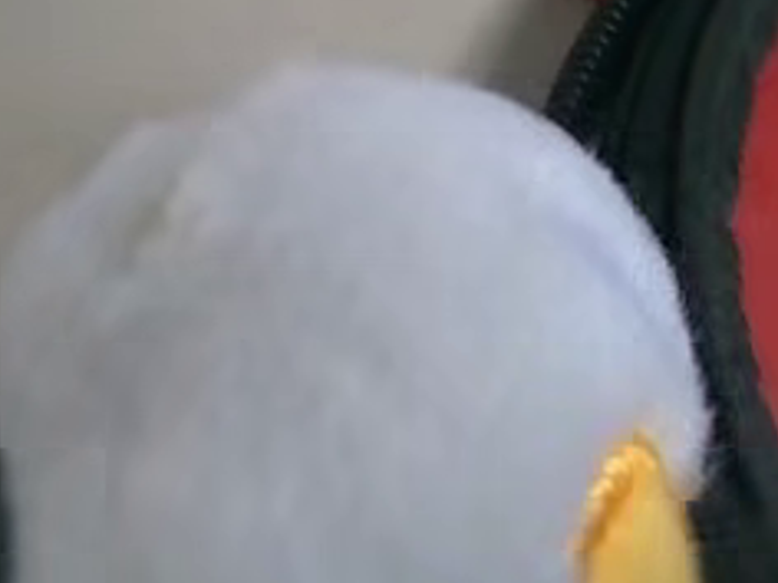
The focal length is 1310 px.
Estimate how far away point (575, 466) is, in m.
0.07
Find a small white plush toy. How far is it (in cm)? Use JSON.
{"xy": [354, 423], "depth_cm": 6.2}
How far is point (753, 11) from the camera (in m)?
0.13
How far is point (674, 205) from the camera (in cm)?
11.6
